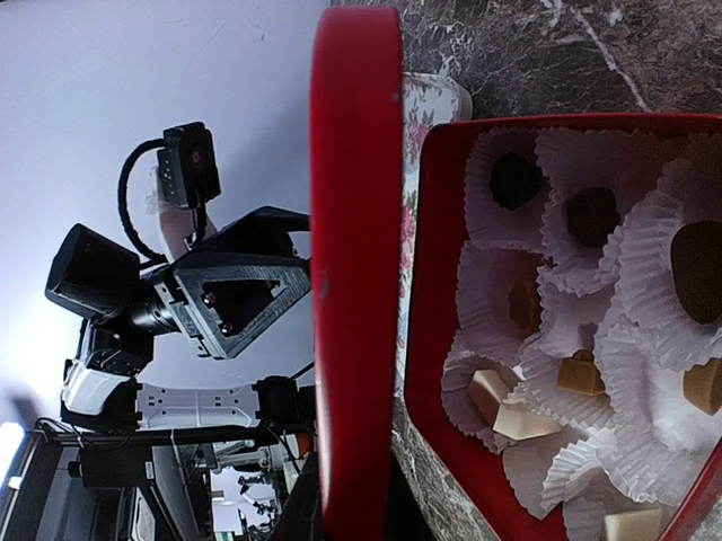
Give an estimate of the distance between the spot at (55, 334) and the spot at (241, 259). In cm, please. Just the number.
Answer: 75.4
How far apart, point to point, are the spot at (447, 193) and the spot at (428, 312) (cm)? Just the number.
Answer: 7.4
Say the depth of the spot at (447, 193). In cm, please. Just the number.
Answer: 21.5
